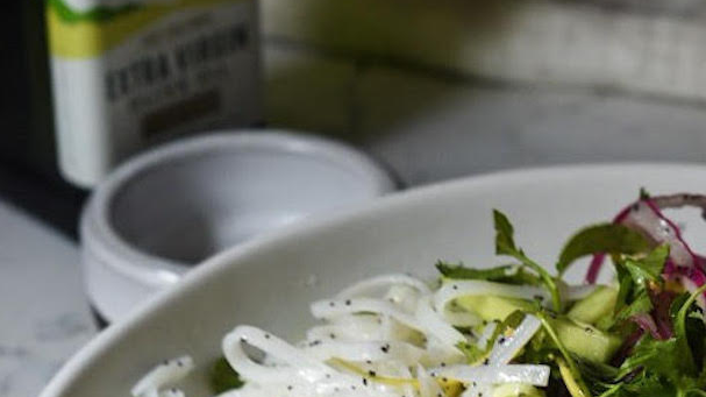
So how far away from us is the small white ceramic bowl at (211, 204) in this picture in cm?
Answer:
80.0 centimeters
So is point (14, 39) further from the camera than 43 centimeters, would you say?
Answer:
yes
Tell me how far into the scene point (123, 273) sits, measured from the camera. I need it in cm.
Answer:
73.4 centimeters
Give the depth of point (540, 380) relative to the camera. I need it in cm.
Answer:
62.0 centimeters
Guess how far point (686, 42) is from the lens. I need it in cm.
Answer:
90.8 centimeters
Estimate the distance that separates point (123, 273) and the small white ceramic bowl at (211, 204). I need it in cm.
Answer:
7.0 centimeters
Now find how far point (14, 39) is from point (686, 42). I need it in cm.
Answer:
20.3 centimeters
